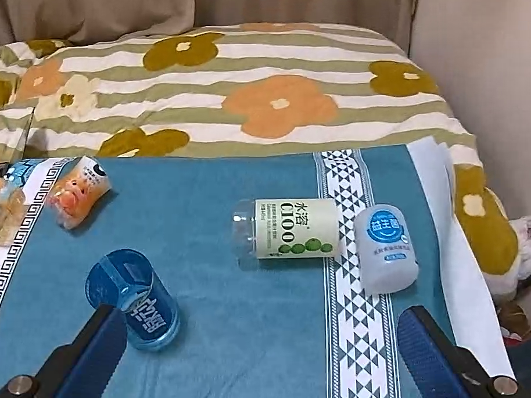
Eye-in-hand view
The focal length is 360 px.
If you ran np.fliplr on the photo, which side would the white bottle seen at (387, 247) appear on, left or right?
Left
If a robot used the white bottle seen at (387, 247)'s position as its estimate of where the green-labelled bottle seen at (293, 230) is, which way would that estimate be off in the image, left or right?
Right
